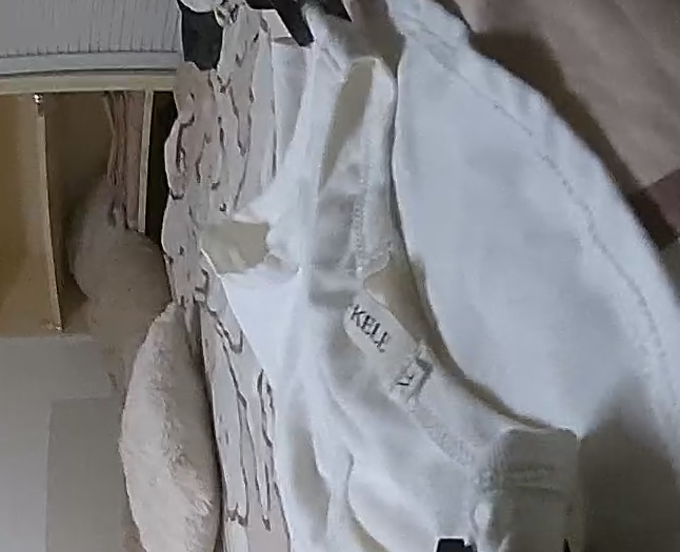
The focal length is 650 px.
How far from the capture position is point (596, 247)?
11.8 cm

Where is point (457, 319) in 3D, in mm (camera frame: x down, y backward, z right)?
(11, -157, 29)

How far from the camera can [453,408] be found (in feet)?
0.48

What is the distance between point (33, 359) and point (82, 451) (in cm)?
37.3

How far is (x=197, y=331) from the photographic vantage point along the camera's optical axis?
104.9cm

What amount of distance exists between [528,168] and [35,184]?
194.5cm

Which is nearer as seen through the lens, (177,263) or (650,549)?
(650,549)

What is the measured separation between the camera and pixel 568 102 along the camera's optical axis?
0.13 meters

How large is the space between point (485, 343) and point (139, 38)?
136.5 cm

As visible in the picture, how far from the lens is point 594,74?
12.3 centimetres

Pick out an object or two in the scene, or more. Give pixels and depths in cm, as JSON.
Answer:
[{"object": "white shirt", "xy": [528, 262], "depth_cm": 13.7}]

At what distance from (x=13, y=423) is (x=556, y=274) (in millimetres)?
1764

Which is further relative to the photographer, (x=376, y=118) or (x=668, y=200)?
(x=376, y=118)

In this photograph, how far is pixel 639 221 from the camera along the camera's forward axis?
4.24 inches

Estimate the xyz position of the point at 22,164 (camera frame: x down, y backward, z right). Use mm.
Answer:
(-360, -1741, -951)

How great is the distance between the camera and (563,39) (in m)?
0.13

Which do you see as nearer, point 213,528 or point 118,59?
point 213,528

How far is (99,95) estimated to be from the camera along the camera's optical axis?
1.57m
